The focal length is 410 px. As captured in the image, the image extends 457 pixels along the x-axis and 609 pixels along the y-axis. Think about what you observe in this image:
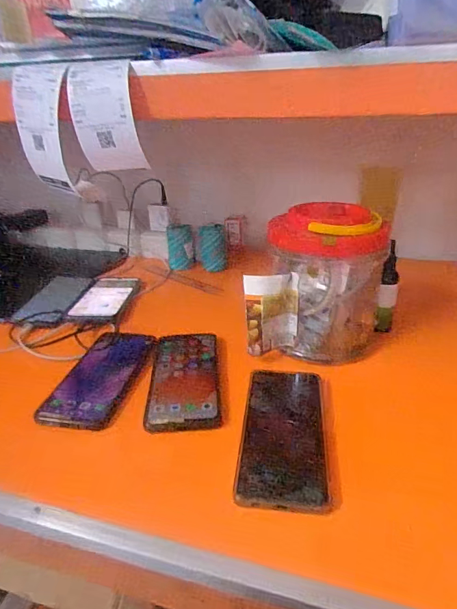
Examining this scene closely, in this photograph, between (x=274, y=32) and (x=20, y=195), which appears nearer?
(x=274, y=32)

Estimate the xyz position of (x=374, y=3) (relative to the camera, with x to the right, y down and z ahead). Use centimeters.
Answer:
(18.4, -38.0, 51.8)

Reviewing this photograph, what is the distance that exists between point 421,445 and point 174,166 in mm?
683

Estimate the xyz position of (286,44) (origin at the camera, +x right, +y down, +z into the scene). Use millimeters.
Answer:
(67, -303, 478)

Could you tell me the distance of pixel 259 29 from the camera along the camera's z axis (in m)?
0.478

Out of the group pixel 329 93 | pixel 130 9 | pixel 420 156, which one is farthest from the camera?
pixel 420 156

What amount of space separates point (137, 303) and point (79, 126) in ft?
0.892

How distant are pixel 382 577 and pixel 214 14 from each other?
0.668 meters

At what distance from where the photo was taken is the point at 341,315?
482 millimetres

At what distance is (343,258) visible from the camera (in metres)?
0.456

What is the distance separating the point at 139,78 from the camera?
0.489 meters

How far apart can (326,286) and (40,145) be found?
418mm

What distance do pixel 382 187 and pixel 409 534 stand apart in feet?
1.944

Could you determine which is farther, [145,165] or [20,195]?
[20,195]

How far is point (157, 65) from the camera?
19.03 inches

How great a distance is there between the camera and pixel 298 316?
1.637ft

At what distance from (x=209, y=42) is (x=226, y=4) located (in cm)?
4.3

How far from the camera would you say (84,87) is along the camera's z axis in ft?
1.609

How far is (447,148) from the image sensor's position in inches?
29.10

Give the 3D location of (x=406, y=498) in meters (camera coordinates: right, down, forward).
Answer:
(0.209, 0.228, 0.485)

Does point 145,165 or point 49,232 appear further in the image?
point 49,232

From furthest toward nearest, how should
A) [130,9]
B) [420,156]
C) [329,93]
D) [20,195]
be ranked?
[20,195] → [420,156] → [329,93] → [130,9]

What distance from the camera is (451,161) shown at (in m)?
0.749
